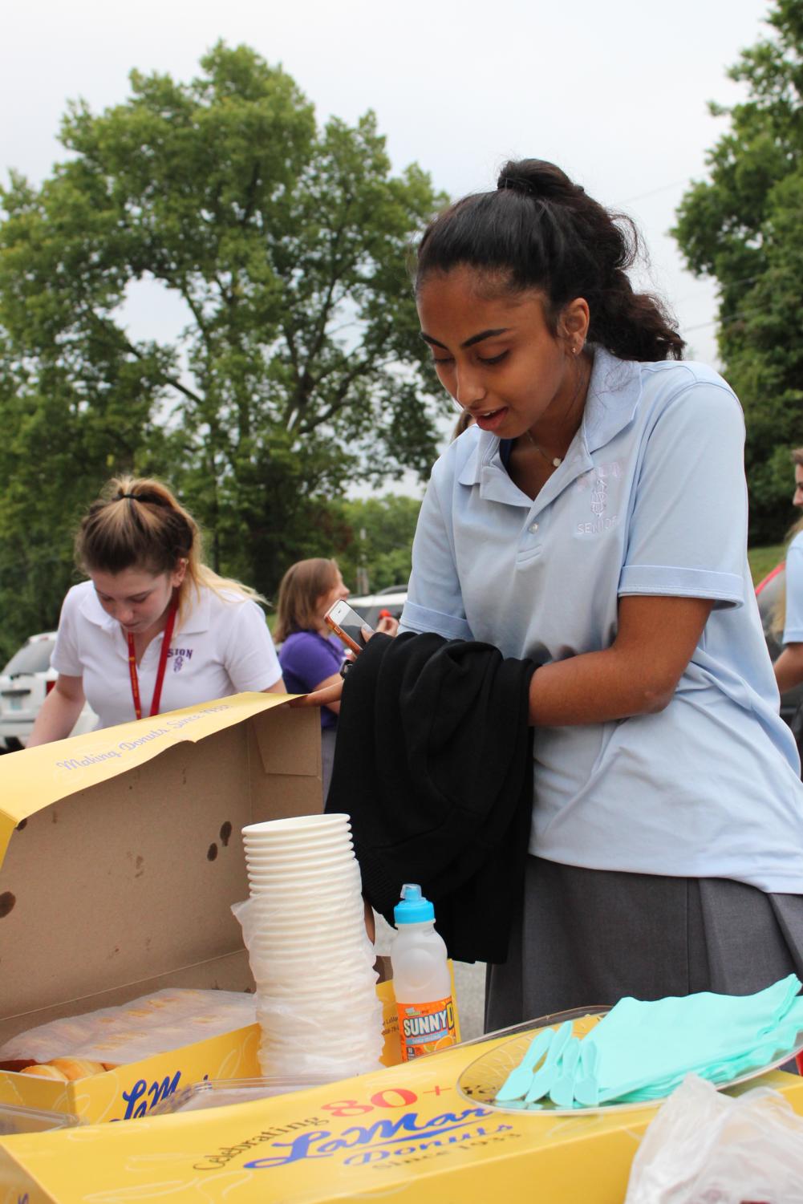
Query: how far away is the clear plastic tray at [233, 1093] from the camera in this shot
No need to be exact. Write numbers in words.
Result: one hundred sixty-four centimetres
Query: Can I get the width of the black folded sweatshirt at [440, 781]? No need to be exact. Write numbers in words.
Result: twenty-two centimetres
Query: Figure out whether the red lanyard at [159, 670] or the teal plastic spoon at [549, 1064] is nearer the camera.
Result: the teal plastic spoon
Query: What is the longest dimension of the sunnyd bottle at [420, 978]? No need to be exact. Write numbers in words.
Result: seventeen centimetres
Query: Measure longest side of the short sleeve of polo at [691, 501]. No need to be exact. Write numbers in words.
Result: twenty-two centimetres
Query: Measure the black folded sweatshirt at [440, 781] for me, longest side. No need to be exact. Write numbers in words.
Result: thirty-five centimetres
Query: Find the true width of the sunnyd bottle at [420, 978]. No need to be exact. Write numbers in words.
Result: six centimetres
